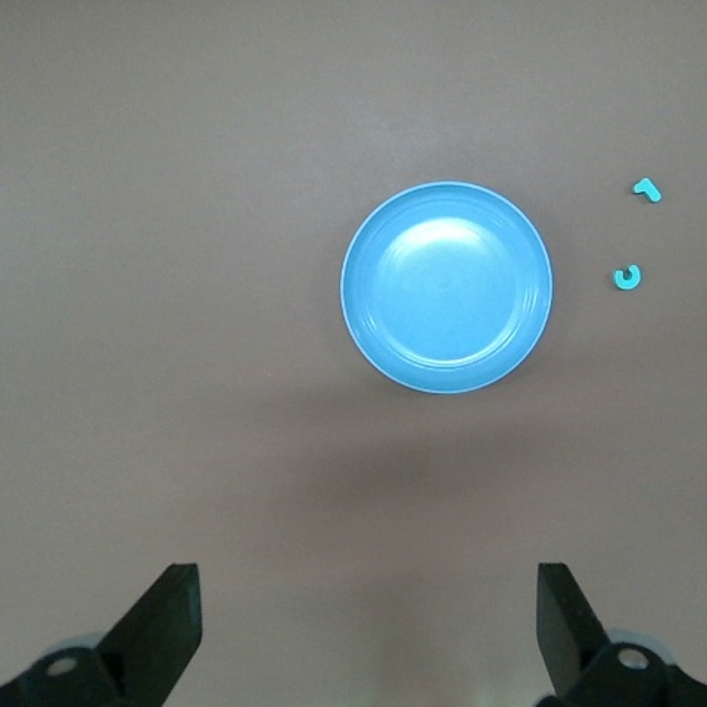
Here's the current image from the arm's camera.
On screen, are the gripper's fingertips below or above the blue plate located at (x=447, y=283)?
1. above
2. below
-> 2.
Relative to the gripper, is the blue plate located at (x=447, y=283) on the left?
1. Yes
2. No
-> 2.
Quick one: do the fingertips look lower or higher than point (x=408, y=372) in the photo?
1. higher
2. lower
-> 2.
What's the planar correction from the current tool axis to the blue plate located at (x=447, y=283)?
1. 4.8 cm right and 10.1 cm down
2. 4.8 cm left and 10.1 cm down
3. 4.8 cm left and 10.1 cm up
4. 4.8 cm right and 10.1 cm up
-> 4.
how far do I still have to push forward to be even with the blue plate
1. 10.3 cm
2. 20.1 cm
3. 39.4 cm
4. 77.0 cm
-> 3.
